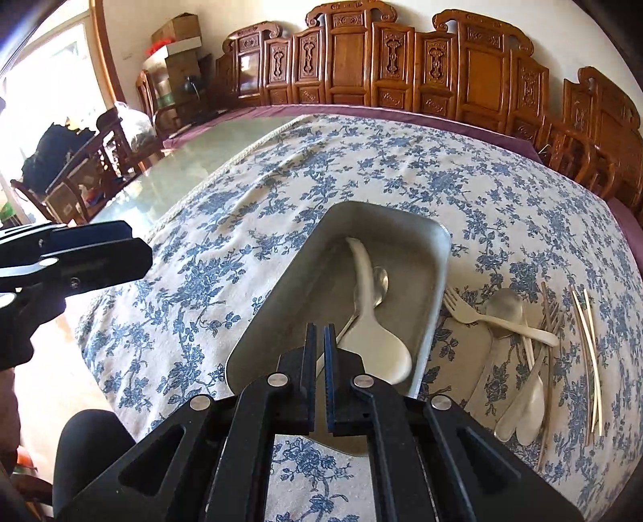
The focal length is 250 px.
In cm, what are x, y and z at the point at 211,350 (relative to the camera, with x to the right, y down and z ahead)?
(-10.4, 7.6, 21.3)

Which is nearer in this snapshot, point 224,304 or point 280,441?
point 280,441

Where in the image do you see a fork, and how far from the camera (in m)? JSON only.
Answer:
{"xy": [462, 311], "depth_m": 0.210}

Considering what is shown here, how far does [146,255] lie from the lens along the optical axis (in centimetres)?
8.8

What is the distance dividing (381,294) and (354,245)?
0.06m

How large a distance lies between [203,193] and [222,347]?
31.5 centimetres

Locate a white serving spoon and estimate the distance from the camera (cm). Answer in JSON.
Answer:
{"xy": [371, 321], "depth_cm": 20.2}

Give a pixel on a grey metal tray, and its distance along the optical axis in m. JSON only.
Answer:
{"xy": [438, 257], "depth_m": 0.230}

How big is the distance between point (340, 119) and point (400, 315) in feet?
1.97

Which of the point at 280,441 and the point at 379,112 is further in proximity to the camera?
the point at 379,112

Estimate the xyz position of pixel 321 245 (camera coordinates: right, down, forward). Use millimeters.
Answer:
(1, -25, 242)

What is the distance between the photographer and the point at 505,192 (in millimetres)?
329

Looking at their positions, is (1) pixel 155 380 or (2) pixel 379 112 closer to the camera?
(1) pixel 155 380

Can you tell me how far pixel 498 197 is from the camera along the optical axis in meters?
0.32

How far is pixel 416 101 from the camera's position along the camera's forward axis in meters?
0.95

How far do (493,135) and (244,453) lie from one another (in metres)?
1.26

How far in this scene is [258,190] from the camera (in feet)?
1.24

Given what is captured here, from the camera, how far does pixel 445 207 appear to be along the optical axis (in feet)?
1.02

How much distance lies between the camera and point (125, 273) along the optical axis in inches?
3.21

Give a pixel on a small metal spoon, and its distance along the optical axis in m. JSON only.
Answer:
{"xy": [379, 283], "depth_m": 0.231}

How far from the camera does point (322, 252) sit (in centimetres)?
24.8
